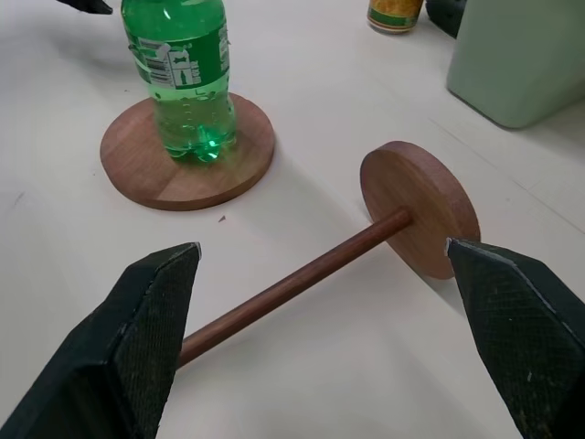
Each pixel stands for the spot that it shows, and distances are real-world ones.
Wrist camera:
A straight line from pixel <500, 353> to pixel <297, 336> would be 5.7 inches long.
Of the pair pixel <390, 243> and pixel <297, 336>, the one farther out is pixel <390, 243>.
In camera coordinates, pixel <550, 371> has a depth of 2.4 inches.
